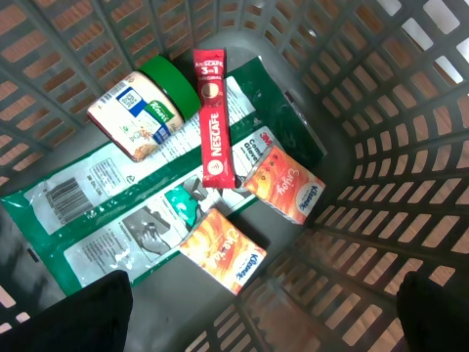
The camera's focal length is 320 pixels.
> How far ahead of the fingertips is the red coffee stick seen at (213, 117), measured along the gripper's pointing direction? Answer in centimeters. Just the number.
26.0
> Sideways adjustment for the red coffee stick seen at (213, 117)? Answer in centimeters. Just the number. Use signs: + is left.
5.2
